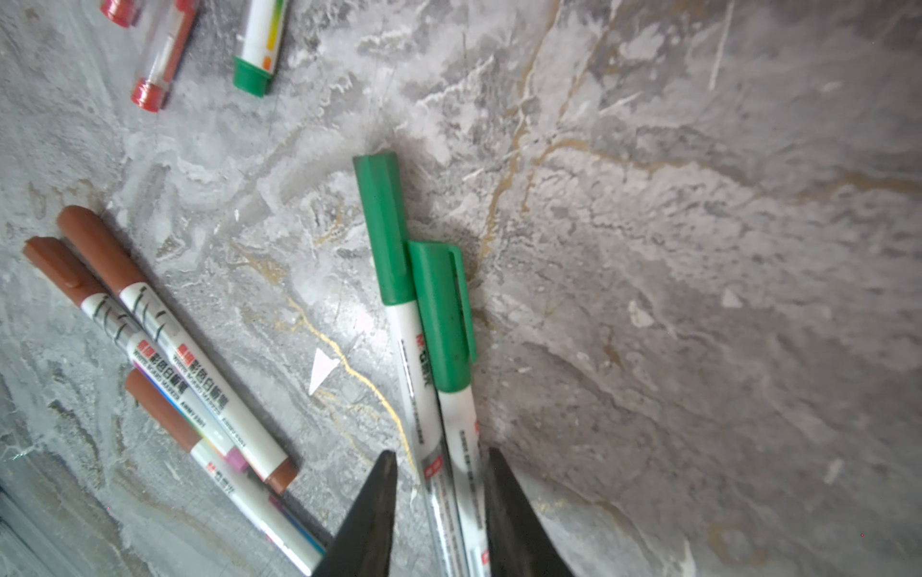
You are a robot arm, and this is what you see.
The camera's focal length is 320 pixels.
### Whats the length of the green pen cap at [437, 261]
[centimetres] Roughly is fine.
4 centimeters

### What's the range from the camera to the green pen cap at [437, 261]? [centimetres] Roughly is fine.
9 centimeters

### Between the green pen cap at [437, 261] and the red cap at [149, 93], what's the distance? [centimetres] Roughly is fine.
12 centimeters

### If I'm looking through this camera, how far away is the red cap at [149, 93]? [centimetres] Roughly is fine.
11 centimeters

